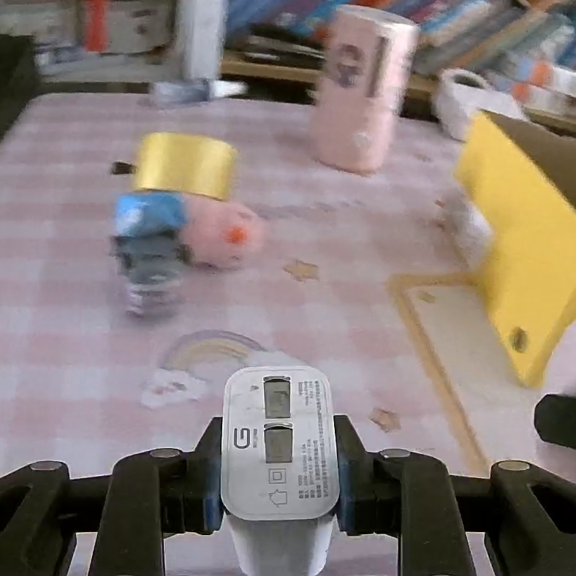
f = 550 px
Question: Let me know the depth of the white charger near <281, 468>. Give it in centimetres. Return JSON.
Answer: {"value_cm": 11.3}

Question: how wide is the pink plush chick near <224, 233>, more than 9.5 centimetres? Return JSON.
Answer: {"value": false}

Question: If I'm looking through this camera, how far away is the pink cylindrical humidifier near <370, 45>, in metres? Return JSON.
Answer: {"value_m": 0.471}

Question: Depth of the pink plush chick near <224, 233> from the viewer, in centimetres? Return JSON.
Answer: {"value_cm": 37.0}

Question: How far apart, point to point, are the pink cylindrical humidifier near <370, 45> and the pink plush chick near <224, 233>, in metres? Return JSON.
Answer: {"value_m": 0.249}

